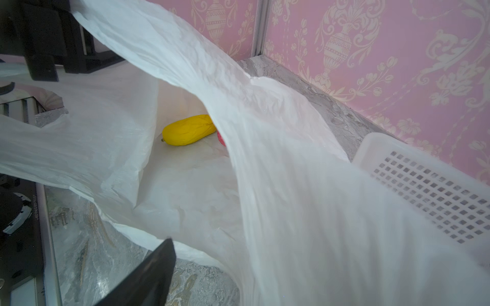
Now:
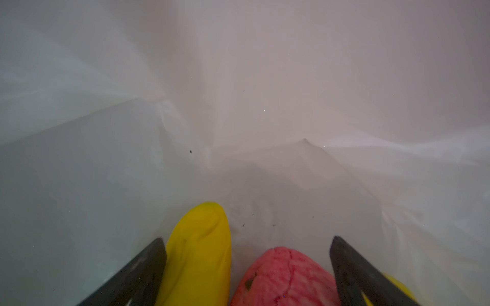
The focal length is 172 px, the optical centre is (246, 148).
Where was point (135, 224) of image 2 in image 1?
[195, 151]
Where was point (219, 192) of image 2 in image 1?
[227, 147]
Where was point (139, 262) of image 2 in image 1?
on the gripper
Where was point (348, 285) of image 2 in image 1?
on the gripper
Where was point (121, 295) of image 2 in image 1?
on the gripper
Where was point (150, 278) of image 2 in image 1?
on the gripper
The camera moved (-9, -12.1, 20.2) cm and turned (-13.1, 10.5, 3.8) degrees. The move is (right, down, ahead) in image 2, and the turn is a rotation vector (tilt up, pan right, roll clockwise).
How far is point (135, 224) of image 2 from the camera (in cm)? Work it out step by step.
Same point in image 1: (195, 151)
Lens distortion: small, but non-square pixels can throw off triangulation
Estimated depth ~ 13.2 cm
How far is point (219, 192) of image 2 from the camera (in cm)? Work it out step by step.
Same point in image 1: (227, 147)
Lens distortion: small
With the camera's turn undone = (227, 147) rotated by (13.1, -10.5, -3.8) degrees = (192, 108)
Parallax in y = 108 - 192 = -84 px
Pixels from centre = 108 - 148 = -40 px
Depth = (focal length * move down - pixels from centre * move ahead) / parallax = (172 * (-12.1) - (-40) * 20.2) / (-84) = (-2081.2 - (-808)) / (-84) = -1273.2 / (-84) = 15.2 cm
